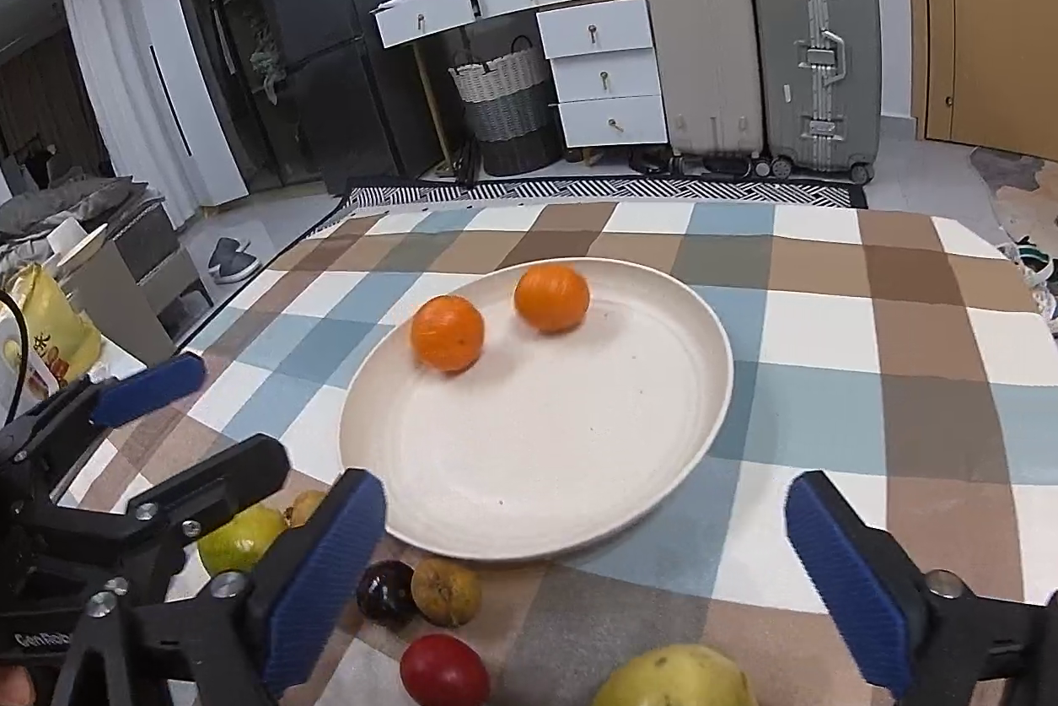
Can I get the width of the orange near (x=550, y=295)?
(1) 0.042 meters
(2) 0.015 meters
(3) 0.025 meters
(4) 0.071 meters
(1) 0.042 meters
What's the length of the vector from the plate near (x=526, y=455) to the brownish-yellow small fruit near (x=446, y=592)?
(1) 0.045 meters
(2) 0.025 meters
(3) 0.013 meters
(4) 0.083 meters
(4) 0.083 meters
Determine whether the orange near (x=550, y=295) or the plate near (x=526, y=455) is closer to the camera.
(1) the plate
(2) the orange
(1) the plate
